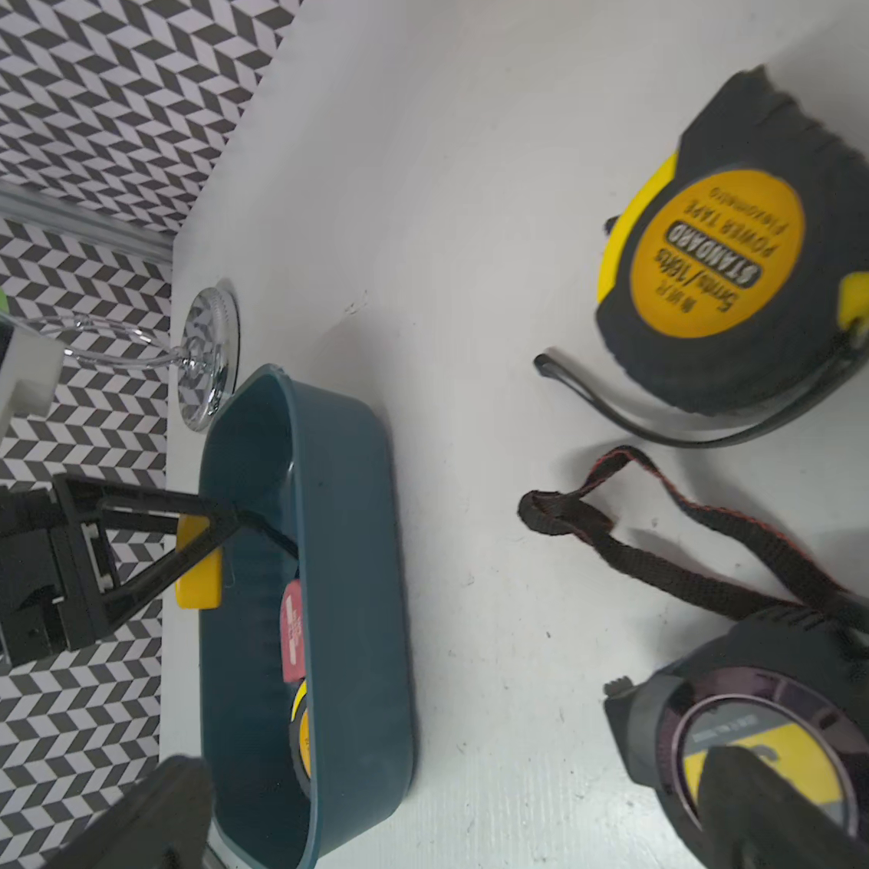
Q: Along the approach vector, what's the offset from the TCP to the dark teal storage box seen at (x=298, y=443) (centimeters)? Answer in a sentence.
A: Measured along the approach axis, the fingertips are short of the dark teal storage box seen at (x=298, y=443) by 15.8 centimeters.
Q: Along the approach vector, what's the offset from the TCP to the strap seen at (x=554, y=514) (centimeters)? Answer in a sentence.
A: Measured along the approach axis, the fingertips are short of the strap seen at (x=554, y=514) by 8.6 centimeters.
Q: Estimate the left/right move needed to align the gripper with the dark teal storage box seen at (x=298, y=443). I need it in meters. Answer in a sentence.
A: The lateral offset of the dark teal storage box seen at (x=298, y=443) from the gripper fingertips is 0.056 meters left.
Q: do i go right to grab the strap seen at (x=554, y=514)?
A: yes
